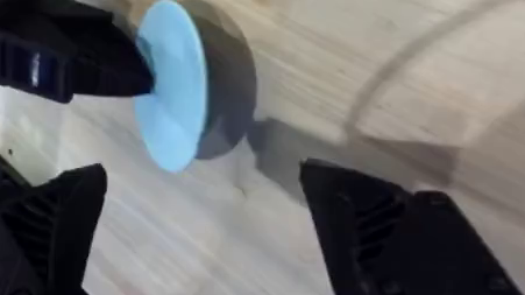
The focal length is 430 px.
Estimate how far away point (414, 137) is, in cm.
22.2
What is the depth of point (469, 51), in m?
0.199
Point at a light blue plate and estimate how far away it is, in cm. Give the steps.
Pixel: (170, 110)
Opposite edges: (171, 0), (171, 170)
Size in pixels = 170 − 0 = 170 px
Physical size ≈ 11.3 cm
Distance = focal length × physical size / size in pixels = 430 × 11.3 / 170 = 28.6 cm
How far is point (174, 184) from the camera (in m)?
0.345
